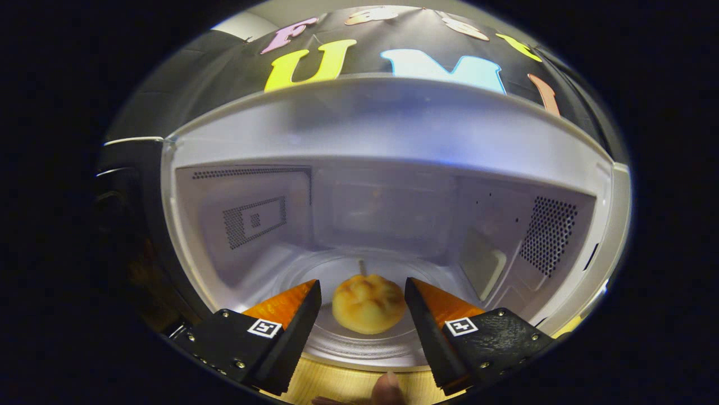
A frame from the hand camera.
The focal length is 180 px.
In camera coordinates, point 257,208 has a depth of 7.5 inches.
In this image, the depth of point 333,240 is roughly 12.4 inches.
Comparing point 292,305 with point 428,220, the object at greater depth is point 428,220.
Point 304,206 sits 11.5 inches from the camera.
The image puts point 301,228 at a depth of 11.5 inches.
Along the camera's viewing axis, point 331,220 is 12.2 inches out.
